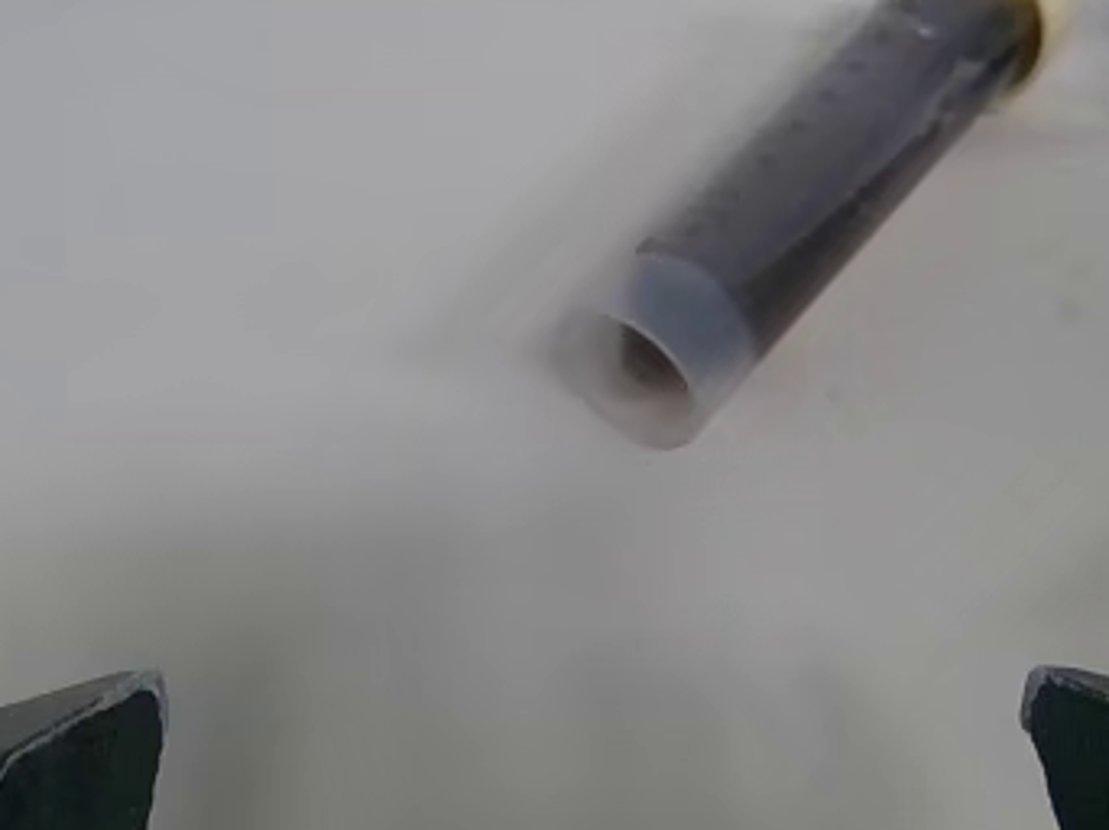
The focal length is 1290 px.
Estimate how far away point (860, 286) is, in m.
0.212
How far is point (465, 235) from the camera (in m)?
0.228
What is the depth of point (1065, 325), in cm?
20.3
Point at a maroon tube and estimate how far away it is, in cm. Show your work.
Pixel: (825, 183)
Edge pixels: (762, 123), (876, 229)
Size in the image = sqrt((876 - 762)**2 + (229 - 123)**2) = 156 px
Physical size ~ 2.4 cm
Depth = focal length * physical size / size in the image = 1290 * 2.4 / 156 = 19.8 cm
